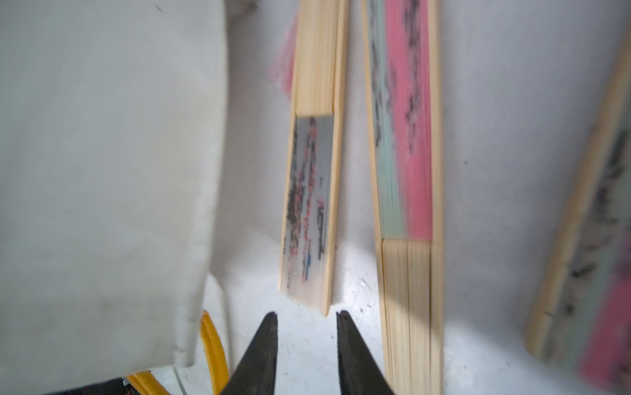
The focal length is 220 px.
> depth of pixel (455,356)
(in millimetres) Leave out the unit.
98
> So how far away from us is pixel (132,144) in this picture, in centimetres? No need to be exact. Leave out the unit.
10
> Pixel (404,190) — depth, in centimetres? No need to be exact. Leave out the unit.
10
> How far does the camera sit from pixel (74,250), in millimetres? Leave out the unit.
89
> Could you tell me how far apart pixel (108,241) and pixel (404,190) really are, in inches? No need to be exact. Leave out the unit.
5
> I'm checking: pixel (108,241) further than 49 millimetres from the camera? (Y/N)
Y
